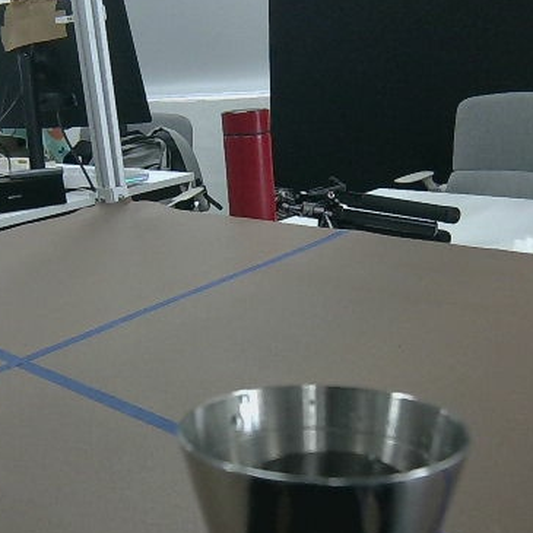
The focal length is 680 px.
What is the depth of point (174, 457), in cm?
33.9
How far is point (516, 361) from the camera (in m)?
0.415
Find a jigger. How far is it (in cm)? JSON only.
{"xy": [324, 482], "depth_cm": 15.4}
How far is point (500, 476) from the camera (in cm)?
30.6
